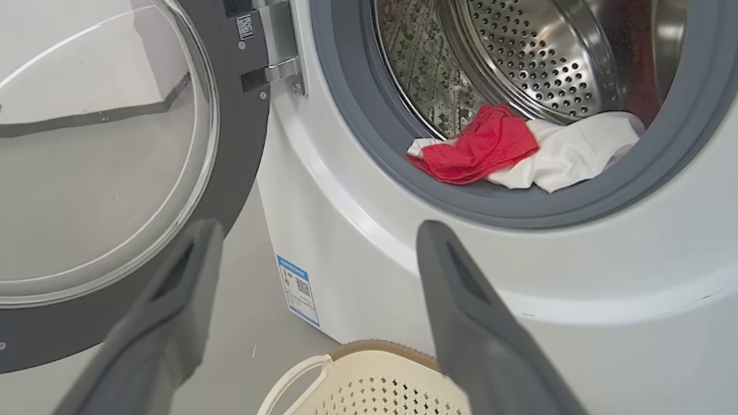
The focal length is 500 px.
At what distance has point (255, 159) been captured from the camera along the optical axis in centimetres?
51.5

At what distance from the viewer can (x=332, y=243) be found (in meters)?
0.591

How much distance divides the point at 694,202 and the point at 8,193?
505 millimetres

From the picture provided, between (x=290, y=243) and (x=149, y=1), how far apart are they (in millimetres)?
356

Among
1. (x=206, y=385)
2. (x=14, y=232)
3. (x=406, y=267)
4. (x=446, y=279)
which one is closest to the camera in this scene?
(x=446, y=279)

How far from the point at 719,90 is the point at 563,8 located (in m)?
0.433

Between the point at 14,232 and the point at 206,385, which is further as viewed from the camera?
the point at 206,385

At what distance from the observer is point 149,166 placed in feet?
1.444

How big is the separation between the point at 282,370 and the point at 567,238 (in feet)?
1.531

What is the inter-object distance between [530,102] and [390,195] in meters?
0.367

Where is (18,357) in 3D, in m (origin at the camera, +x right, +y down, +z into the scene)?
(-0.321, 0.139, 0.412)

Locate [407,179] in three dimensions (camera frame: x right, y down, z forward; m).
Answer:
(0.035, -0.027, 0.491)

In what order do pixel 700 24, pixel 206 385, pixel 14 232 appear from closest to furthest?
pixel 700 24 → pixel 14 232 → pixel 206 385

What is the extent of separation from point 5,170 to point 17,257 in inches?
3.08

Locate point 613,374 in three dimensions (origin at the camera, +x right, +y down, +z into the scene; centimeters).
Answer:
(19.1, 13.2, 41.9)

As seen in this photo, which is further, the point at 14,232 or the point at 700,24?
the point at 14,232

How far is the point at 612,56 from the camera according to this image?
66.4 centimetres

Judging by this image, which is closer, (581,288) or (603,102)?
(581,288)

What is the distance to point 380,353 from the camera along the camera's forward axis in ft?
1.810

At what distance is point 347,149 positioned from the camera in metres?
0.527

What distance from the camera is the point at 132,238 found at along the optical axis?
1.482 feet

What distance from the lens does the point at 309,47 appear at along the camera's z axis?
49.2cm

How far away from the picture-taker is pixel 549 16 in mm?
697
